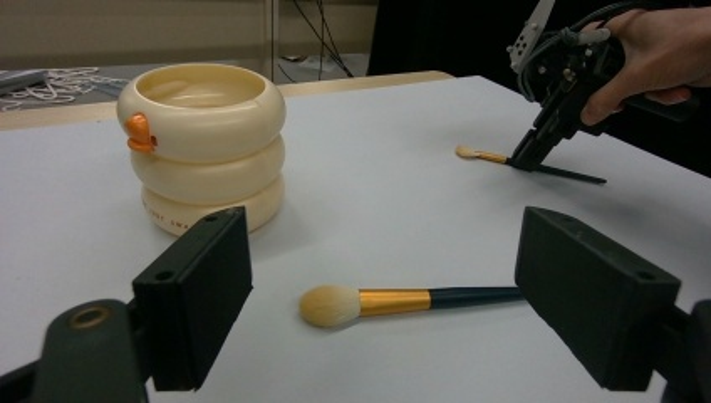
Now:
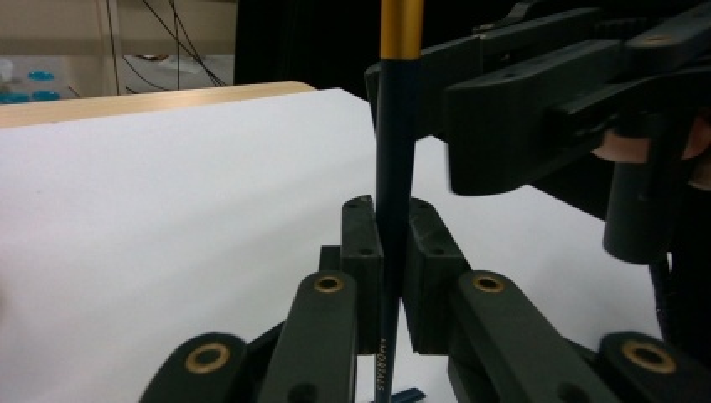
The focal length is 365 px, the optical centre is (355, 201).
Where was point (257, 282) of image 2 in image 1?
[427, 208]
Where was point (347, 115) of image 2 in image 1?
[487, 98]
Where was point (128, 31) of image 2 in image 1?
[284, 36]
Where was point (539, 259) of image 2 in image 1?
[682, 227]
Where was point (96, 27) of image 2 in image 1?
[262, 35]
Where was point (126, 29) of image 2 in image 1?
[283, 35]
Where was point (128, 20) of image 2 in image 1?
[285, 27]
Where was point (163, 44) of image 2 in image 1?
[310, 46]
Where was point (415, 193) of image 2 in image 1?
[553, 163]
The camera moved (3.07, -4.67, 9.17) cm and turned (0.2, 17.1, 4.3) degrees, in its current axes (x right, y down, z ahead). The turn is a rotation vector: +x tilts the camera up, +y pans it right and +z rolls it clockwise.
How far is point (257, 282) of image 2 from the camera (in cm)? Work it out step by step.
In image 1: (427, 208)
Lens distortion: small
With the camera's turn undone = (427, 208) rotated by (-0.2, -17.1, -4.3) degrees = (317, 208)
Parallax in y = 208 - 282 = -74 px
Pixels from centre = 208 - 201 = 7 px
Depth = (focal length · move down - pixels from centre · move ahead) / parallax = (365 · (-4.67) - 7 · 9.17) / (-74) = (-1704.55 - 64.19) / (-74) = -1768.74 / (-74) = 23.9 cm
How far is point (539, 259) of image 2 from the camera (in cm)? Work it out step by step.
In image 1: (682, 227)
Lens distortion: small
With the camera's turn undone = (682, 227) rotated by (-0.2, -17.1, -4.3) degrees = (524, 207)
Parallax in y = 207 - 259 = -52 px
Pixels from centre = 207 - 201 = 6 px
Depth = (focal length · move down - pixels from centre · move ahead) / parallax = (365 · (-4.67) - 6 · 9.17) / (-52) = (-1704.55 - 55.02) / (-52) = -1759.57 / (-52) = 33.8 cm
